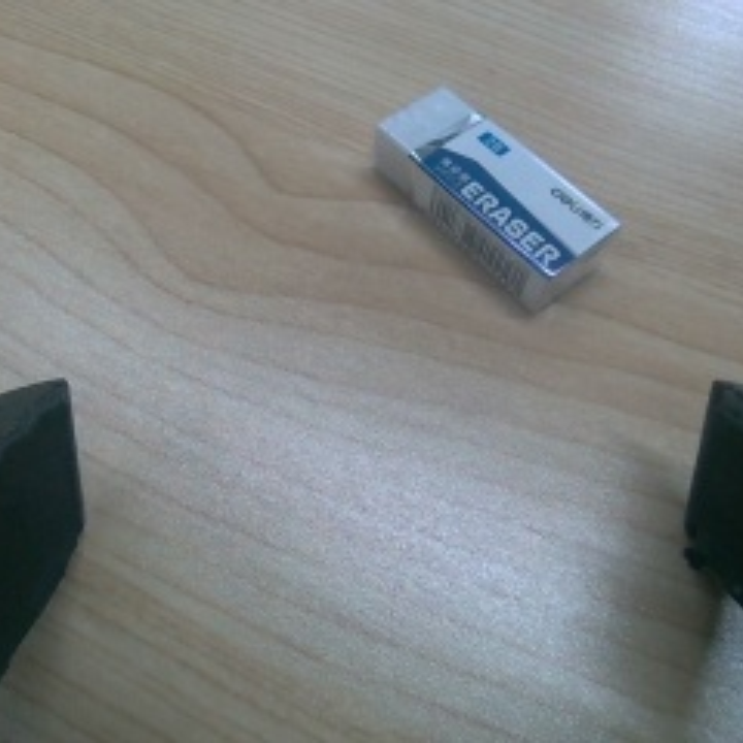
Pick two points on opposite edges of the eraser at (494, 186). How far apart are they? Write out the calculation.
Real size ≈ 1.9 cm
Edge pixels: (450, 237), (527, 151)
Size in the image = √((527 − 450)² + (237 − 151)²) = 115 px
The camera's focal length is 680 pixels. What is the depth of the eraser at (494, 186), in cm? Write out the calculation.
Distance = focal length × real size ÷ size in the image = 680 × 1.9 ÷ 115 = 11.2 cm
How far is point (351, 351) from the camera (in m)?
0.11
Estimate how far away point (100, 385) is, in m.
0.11
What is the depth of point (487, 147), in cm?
11.9
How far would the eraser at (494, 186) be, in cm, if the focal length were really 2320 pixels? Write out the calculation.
Distance = focal length × real size ÷ size in the image = 2320 × 1.9 ÷ 115 = 38.3 cm
